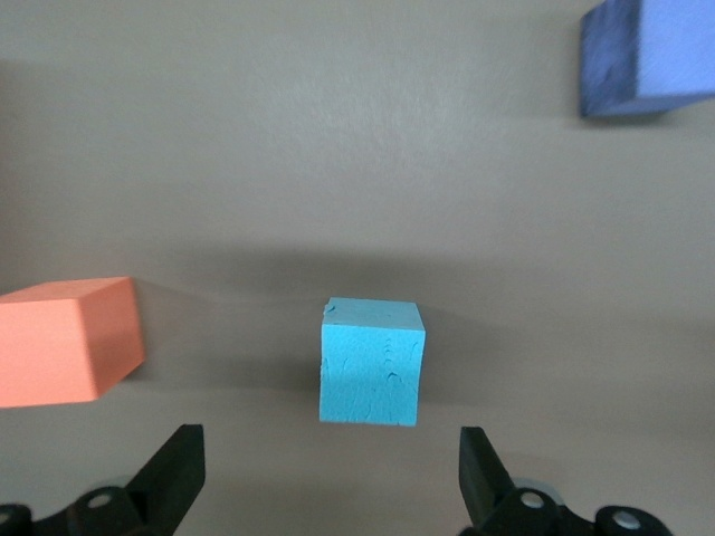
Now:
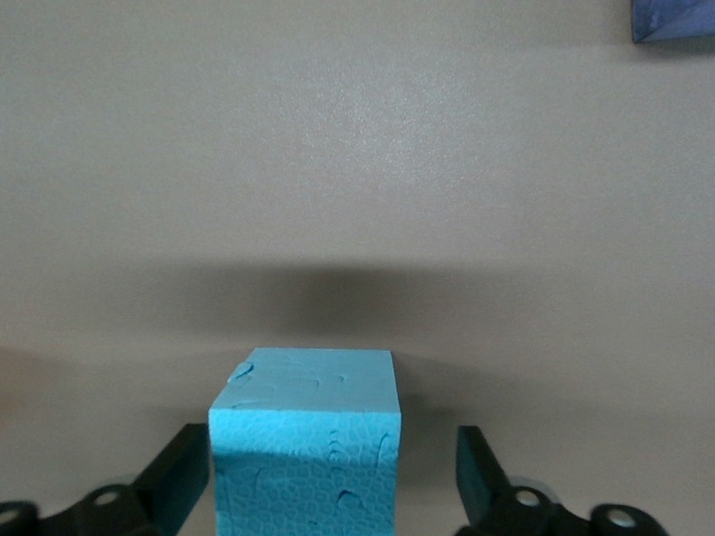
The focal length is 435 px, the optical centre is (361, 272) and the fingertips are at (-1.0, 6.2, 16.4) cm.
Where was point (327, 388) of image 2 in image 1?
[382, 318]
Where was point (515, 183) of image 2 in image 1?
[500, 201]
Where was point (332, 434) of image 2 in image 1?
[387, 340]
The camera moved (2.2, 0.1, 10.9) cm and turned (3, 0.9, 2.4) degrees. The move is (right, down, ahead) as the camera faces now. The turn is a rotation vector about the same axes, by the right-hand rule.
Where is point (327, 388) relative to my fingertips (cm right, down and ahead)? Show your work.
Same point in image 1: (382, 318)
Lens distortion: small
Without the rotation = (382, 318) rotated by (-3, -0.9, -2.4) degrees = (378, 340)
Parallax in x = 378 − 327 = 51 px
Pixels from centre = 378 − 361 = 17 px
Depth = (focal length × move right − pixels from centre × move ahead) ÷ parallax = (435 × 2.2 − 17 × 10.9) ÷ 51 = (957 − 185.3) ÷ 51 = 771.7 ÷ 51 = 15.1 cm
Right of the camera = (x − centre x) × depth ÷ focal length = (327 − 361) × 15.1 ÷ 435 = -1.2 cm
Down from the camera = (y − centre y) × depth ÷ focal length = (388 − 272) × 15.1 ÷ 435 = 4.0 cm
From the fingertips = (right, down, depth) − fingertips = (-1.2, 4.0, 15.1) − (-1.0, 6.2, 16.4) = (-0.2, -2.2, -1.3) cm
Between the fingers? no
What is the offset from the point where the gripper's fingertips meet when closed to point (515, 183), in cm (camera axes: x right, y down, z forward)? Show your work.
Same point in image 1: (500, 201)
Lens distortion: small
Without the rotation = (500, 201) rotated by (-3, -0.9, -2.4) degrees = (489, 219)
Parallax in y = 219 − 183 = 36 px
Pixels from centre = 219 − 272 = -53 px
Depth = (focal length × move down − pixels from centre × move ahead) ÷ parallax = (435 × 0.1 − (-53) × 10.9) ÷ 36 = (43.5 − (-577.7)) ÷ 36 = 621.2 ÷ 36 = 17.3 cm
Right of the camera = (x − centre x) × depth ÷ focal length = (515 − 361) × 17.3 ÷ 435 = 6.1 cm
Down from the camera = (y − centre y) × depth ÷ focal length = (183 − 272) × 17.3 ÷ 435 = -3.5 cm
From the fingertips = (right, down, depth) − fingertips = (6.1, -3.5, 17.3) − (-1.0, 6.2, 16.4) = (7.1, -9.7, 0.9) cm
Between the fingers? no
